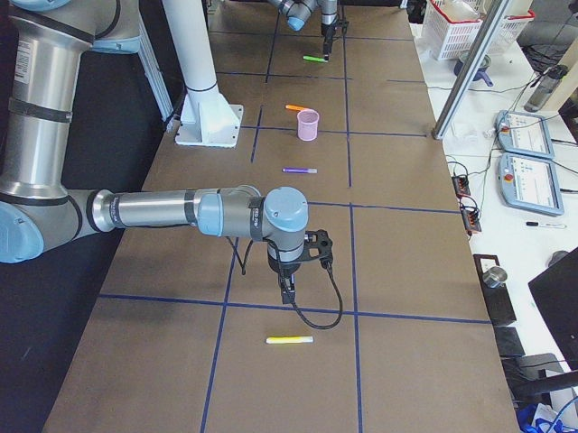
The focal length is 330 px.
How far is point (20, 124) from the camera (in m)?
0.551
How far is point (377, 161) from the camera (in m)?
1.371
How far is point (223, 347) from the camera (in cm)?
95.1
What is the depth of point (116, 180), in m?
1.272
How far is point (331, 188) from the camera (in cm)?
128.2
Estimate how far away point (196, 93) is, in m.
1.297
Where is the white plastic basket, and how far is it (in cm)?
(450, 25), 180.6 cm
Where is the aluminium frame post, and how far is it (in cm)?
(439, 132), 141.1 cm
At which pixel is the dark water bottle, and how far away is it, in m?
(544, 86), 1.643 m
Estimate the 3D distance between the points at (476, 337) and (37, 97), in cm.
118.0
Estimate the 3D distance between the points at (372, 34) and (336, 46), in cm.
25.7
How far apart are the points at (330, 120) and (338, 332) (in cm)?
93.6
